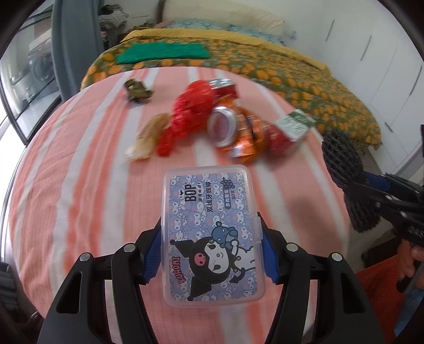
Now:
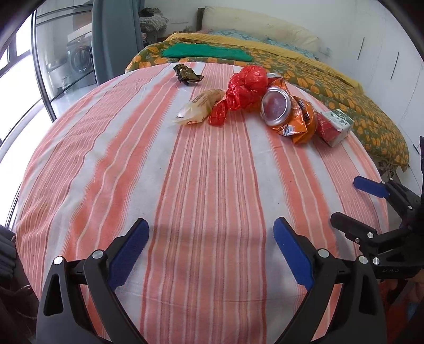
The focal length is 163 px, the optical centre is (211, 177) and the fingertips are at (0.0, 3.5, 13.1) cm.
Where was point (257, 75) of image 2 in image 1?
[204, 95]
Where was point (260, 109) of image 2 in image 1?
[207, 130]
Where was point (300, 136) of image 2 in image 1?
[248, 157]
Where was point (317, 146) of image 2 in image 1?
[270, 159]
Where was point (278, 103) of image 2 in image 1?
[224, 124]
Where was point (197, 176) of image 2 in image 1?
[151, 218]
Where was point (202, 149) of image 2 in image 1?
[153, 188]
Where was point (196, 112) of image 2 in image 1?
[142, 150]
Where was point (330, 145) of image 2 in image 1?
[284, 155]
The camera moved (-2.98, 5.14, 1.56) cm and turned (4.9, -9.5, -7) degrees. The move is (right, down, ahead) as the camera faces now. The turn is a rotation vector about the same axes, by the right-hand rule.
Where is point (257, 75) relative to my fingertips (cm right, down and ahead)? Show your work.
Same point in image 1: (204, 95)
Lens distortion: too large to triangulate
Estimated depth ~ 19.1 cm
Right of the camera ~ 6.6 cm
Down from the camera ~ -14.4 cm
From the fingertips = (right, down, depth) - fingertips = (6.6, -14.4, 19.1) - (0.0, 3.5, 13.1) = (6.6, -17.9, 6.0) cm
Between the fingers? no
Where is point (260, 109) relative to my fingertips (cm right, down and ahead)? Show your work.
Same point in image 1: (207, 130)
Lens distortion: too large to triangulate
Estimated depth ~ 21.9 cm
Right of the camera ~ 7.3 cm
Down from the camera ~ -10.0 cm
From the fingertips = (right, down, depth) - fingertips = (7.3, -10.0, 21.9) - (0.0, 3.5, 13.1) = (7.3, -13.5, 8.8) cm
Between the fingers? no
